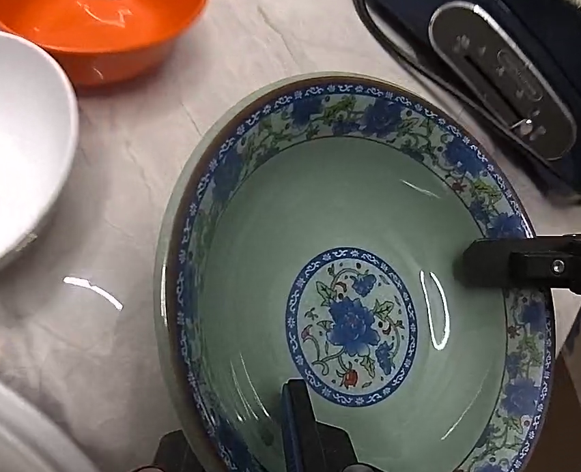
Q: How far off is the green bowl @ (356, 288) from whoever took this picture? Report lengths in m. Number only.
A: 0.15
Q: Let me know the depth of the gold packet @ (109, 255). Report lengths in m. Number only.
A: No gold packet in view.
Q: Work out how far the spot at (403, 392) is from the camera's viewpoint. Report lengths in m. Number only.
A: 0.15
